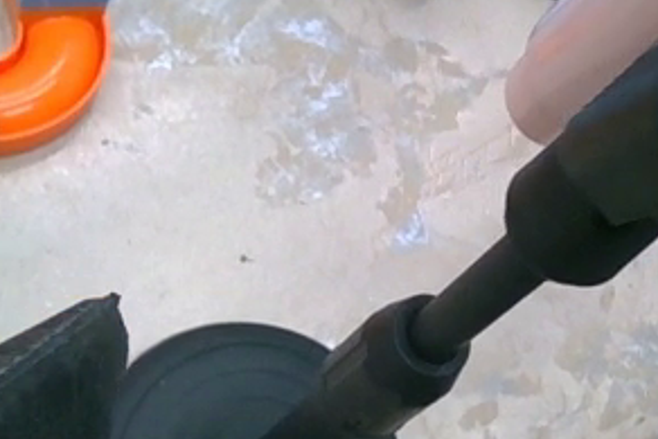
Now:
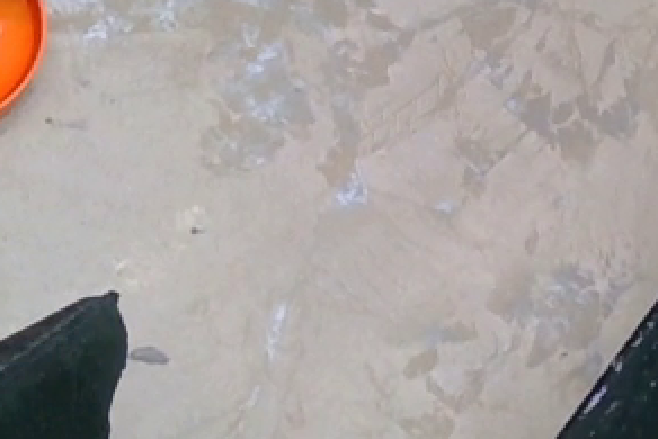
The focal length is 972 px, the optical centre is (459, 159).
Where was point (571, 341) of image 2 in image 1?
[649, 406]
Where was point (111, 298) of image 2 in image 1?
on the gripper
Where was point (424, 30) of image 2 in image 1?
[498, 79]
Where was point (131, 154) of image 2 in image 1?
[185, 179]
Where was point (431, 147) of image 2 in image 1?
[500, 194]
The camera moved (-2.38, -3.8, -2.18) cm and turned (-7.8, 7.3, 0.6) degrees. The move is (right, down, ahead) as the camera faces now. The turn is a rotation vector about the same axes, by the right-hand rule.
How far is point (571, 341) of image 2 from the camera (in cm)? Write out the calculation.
Same point in image 1: (649, 406)
Lens distortion: small
With the camera's turn undone = (649, 406) rotated by (7.8, -7.3, -0.6) degrees = (521, 265)
Parallax in y = 265 - 341 = -76 px
Pixels from centre = 265 - 159 = 106 px
Depth = (focal length * move down - pixels from centre * move ahead) / parallax = (972 * (-3.8) - 106 * (-2.18)) / (-76) = (-3693.6 - (-231.08)) / (-76) = -3462.52 / (-76) = 45.6 cm
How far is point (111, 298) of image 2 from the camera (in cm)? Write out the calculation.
Same point in image 1: it moves with the camera, so can't triangulate
Depth by eye ≈ 14.1 cm
